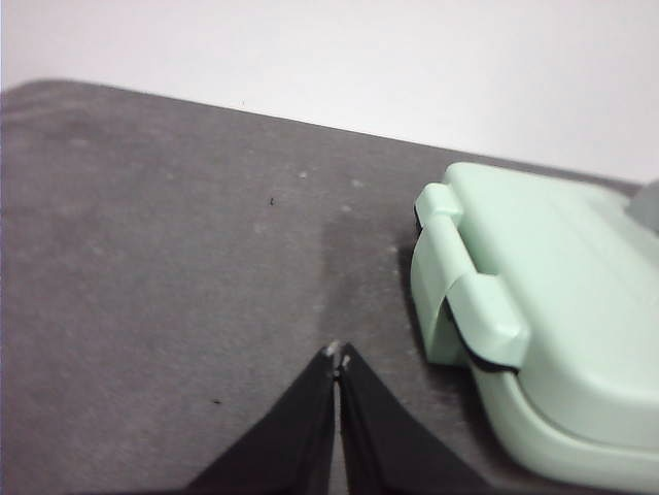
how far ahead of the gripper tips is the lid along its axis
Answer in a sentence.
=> Moving straight along its axis, the tool tip reaches the level of the lid after 10.7 centimetres.
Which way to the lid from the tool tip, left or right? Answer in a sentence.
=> To grasp the lid, the jaws have to slide right.
